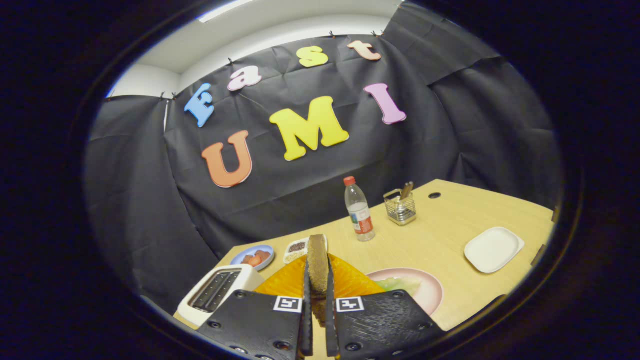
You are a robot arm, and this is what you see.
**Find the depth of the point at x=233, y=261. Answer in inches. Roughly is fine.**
The camera is 20 inches from the point at x=233, y=261.

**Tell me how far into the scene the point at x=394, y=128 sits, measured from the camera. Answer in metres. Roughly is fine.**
It's about 0.82 metres away.

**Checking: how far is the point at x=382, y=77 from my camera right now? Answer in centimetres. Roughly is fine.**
Depth: 76 centimetres.

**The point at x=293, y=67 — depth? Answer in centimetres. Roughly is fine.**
Approximately 73 centimetres.

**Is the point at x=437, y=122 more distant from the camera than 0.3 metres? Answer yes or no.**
yes

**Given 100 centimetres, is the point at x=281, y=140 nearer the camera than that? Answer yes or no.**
yes

